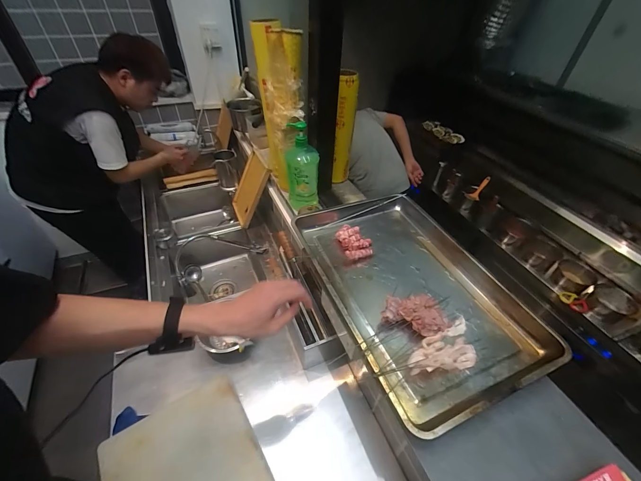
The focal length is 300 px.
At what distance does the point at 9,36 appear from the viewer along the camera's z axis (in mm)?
1226

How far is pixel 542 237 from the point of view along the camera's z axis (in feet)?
4.597

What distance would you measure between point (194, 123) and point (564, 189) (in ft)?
6.042

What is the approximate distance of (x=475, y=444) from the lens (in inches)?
19.52

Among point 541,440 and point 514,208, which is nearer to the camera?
point 541,440

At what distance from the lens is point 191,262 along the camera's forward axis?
1236mm

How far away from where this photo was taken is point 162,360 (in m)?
0.806

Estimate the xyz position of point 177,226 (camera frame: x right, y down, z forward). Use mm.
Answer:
(-688, -70, 1423)

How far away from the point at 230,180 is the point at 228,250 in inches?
13.33

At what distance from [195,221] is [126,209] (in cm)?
40.3

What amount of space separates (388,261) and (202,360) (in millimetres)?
572

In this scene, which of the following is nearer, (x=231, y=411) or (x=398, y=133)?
(x=231, y=411)

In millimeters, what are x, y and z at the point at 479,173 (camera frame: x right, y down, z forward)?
(853, -361, 1586)

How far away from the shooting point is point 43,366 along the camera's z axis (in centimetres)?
68.2

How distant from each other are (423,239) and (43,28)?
1.736 meters

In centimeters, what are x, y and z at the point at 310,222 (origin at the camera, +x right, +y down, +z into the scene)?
(-2.9, -5.1, 84.0)

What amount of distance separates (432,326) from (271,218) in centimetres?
77.0

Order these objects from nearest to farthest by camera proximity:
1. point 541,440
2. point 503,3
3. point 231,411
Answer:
point 541,440 → point 231,411 → point 503,3

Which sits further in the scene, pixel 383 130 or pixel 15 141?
pixel 383 130

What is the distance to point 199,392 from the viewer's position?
0.739m

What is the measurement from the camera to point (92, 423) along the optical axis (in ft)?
2.172

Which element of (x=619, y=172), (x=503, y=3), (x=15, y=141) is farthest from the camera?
(x=503, y=3)

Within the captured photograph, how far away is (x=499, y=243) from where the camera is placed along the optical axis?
152.2cm
